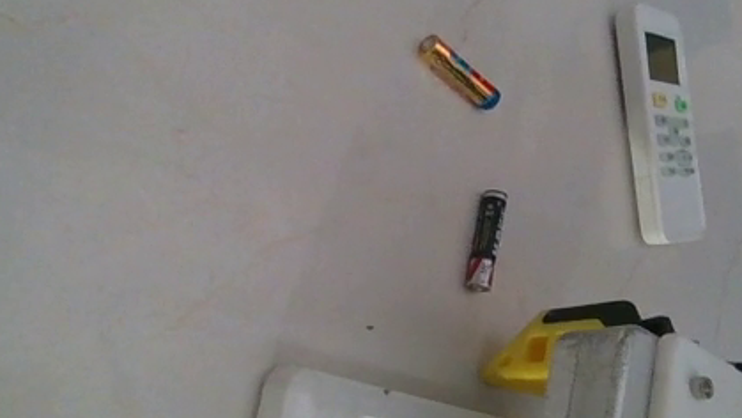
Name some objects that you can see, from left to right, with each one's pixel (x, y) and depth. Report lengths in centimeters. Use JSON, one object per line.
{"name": "gold battery", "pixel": [434, 54], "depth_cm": 27.6}
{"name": "black battery", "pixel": [489, 216], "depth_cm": 28.8}
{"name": "white remote control", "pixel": [657, 100], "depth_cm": 37.8}

